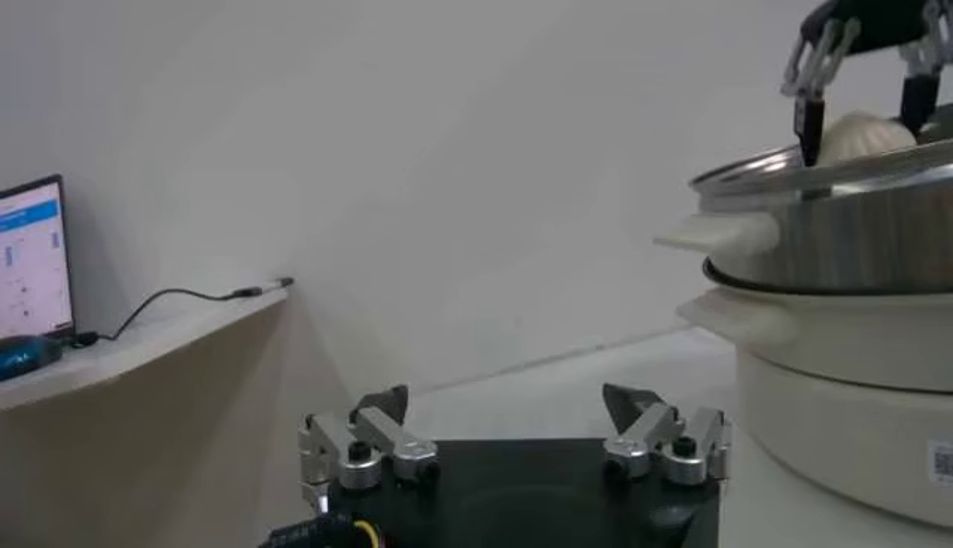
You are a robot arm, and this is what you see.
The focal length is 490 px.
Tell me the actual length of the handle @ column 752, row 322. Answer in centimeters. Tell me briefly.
It's 8.3cm long.
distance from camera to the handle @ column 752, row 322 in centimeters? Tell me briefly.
It's 31.4cm away.
